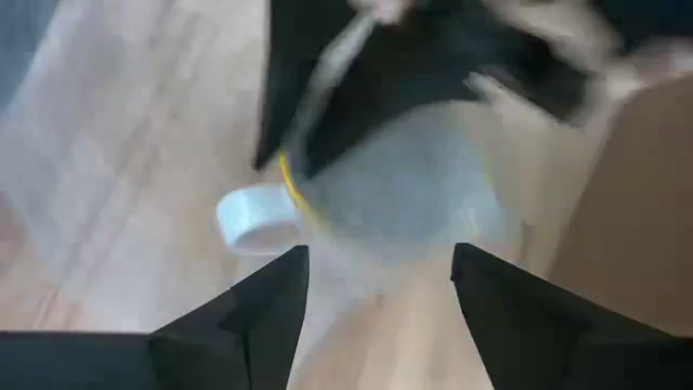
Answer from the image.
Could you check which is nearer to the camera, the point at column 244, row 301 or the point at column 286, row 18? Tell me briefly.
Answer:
Pretty sure it's the point at column 244, row 301.
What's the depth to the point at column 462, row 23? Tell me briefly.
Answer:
Its depth is about 137 millimetres.
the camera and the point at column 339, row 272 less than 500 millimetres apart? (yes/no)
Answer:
Yes
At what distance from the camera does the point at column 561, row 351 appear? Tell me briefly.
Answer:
Approximately 61 millimetres.
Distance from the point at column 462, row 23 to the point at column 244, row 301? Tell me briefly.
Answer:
Close to 130 millimetres.
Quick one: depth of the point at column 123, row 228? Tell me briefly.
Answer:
That's 211 millimetres.
